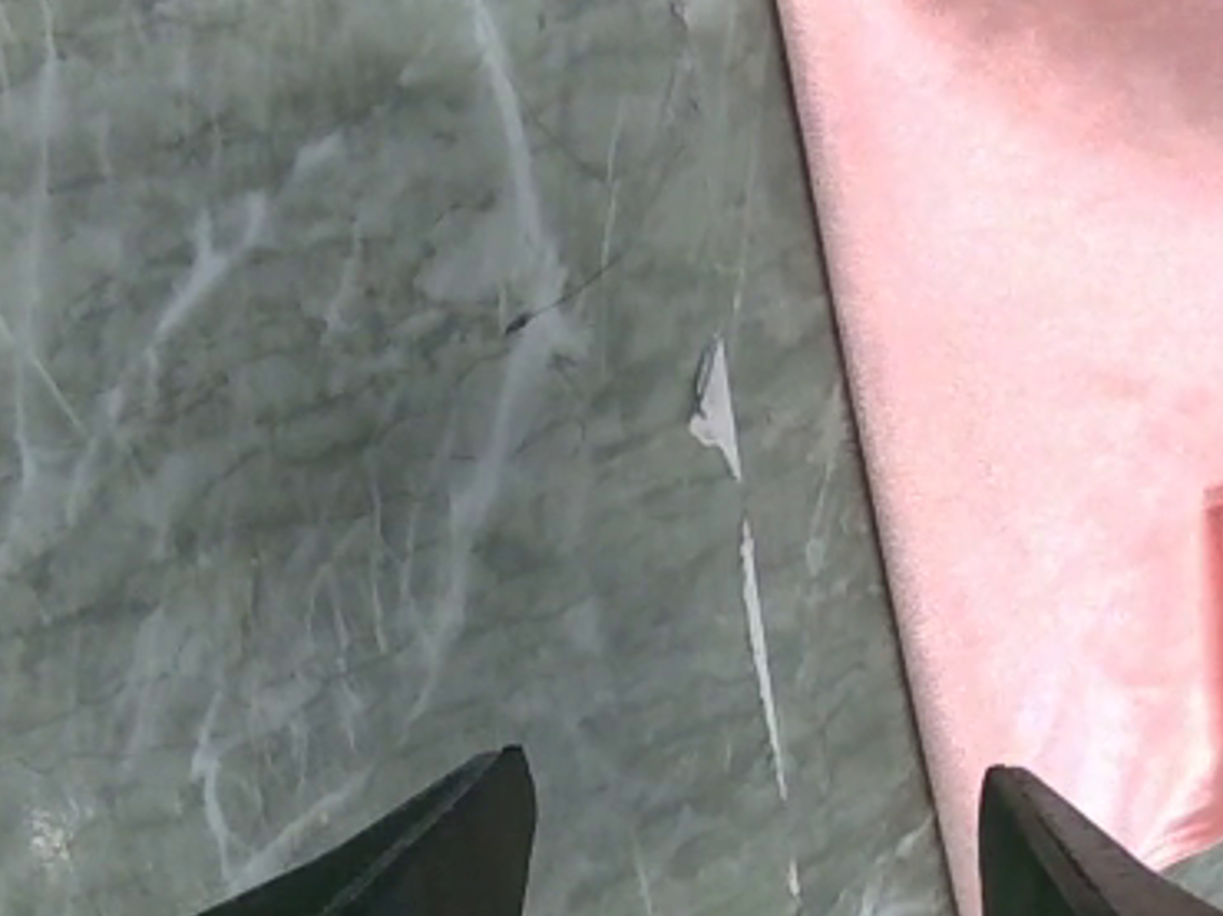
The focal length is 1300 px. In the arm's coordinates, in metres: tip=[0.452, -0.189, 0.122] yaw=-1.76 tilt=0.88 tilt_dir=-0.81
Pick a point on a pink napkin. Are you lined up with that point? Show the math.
Pink napkin: at (1198, 143)
Where the gripper would land if lowered vertically: (444, 631)
Offset right in the image ≈ 0.179 m
Offset up in the image ≈ 0.100 m
Image right, in the arm's axes = (cos(yaw), sin(yaw)) = (cos(-1.76), sin(-1.76)) = (-0.188, -0.982)
Image up, in the arm's axes = (-sin(yaw), cos(yaw)) = (0.982, -0.188)
Move = offset right · image right + offset up · image up = 0.179 · (-0.188, -0.982) + 0.100 · (0.982, -0.188) = (0.065, -0.195) m
Target = tip + move = (0.452, -0.189) + (0.065, -0.195) = (0.517, -0.384) m
Length of the move = √(0.065² + (-0.195)²) = 0.206 m
Lined up (within 0.02 m)? 0.206 ≥ 0.02, so no
